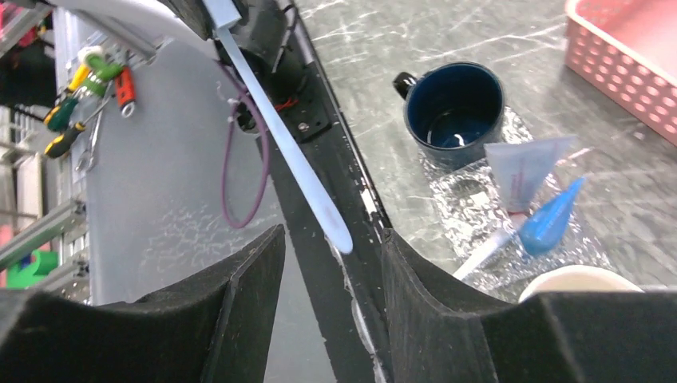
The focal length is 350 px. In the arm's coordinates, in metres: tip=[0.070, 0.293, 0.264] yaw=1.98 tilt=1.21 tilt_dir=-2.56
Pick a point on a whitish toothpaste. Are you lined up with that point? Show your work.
Whitish toothpaste: pixel (523, 167)
Going straight down, the gripper lands at: (437, 273)
Offset right in the image ≈ 0.085 m
Offset up in the image ≈ 0.059 m
Image right, in the arm's axes = (cos(yaw), sin(yaw)) = (cos(1.98), sin(1.98)) = (-0.398, 0.917)
Image up, in the arm's axes = (-sin(yaw), cos(yaw)) = (-0.917, -0.398)
Move = offset right × image right + offset up × image up = 0.085 × (-0.398, 0.917) + 0.059 × (-0.917, -0.398) = (-0.088, 0.054) m
New position = tip + move = (0.070, 0.293) + (-0.088, 0.054) = (-0.018, 0.347) m
Distance to move = √((-0.088)² + 0.054²) = 0.103 m
Lined up (within 0.02 m)? 0.103 ≥ 0.02, so no
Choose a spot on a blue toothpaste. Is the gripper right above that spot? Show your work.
Blue toothpaste: pixel (551, 219)
Going straight down, the gripper lands at: (437, 273)
Offset right in the image ≈ 0.095 m
Offset up in the image ≈ 0.019 m
Image right, in the arm's axes = (cos(yaw), sin(yaw)) = (cos(1.98), sin(1.98)) = (-0.398, 0.917)
Image up, in the arm's axes = (-sin(yaw), cos(yaw)) = (-0.917, -0.398)
Move = offset right × image right + offset up × image up = 0.095 × (-0.398, 0.917) + 0.019 × (-0.917, -0.398) = (-0.055, 0.080) m
New position = tip + move = (0.070, 0.293) + (-0.055, 0.080) = (0.015, 0.373) m
Distance to move = √((-0.055)² + 0.080²) = 0.097 m
Lined up (within 0.02 m)? 0.097 ≥ 0.02, so no
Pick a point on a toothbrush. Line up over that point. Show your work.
Toothbrush: pixel (279, 136)
Going straight down, the gripper lands at: (437, 273)
Offset right in the image ≈ -0.045 m
Offset up in the image ≈ 0.064 m
Image right, in the arm's axes = (cos(yaw), sin(yaw)) = (cos(1.98), sin(1.98)) = (-0.398, 0.917)
Image up, in the arm's axes = (-sin(yaw), cos(yaw)) = (-0.917, -0.398)
Move = offset right × image right + offset up × image up = -0.045 × (-0.398, 0.917) + 0.064 × (-0.917, -0.398) = (-0.041, -0.067) m
New position = tip + move = (0.070, 0.293) + (-0.041, -0.067) = (0.029, 0.226) m
Distance to move = √((-0.041)² + (-0.067)²) = 0.079 m
Lined up before moving (within 0.02 m)? 0.079 ≥ 0.02, so no
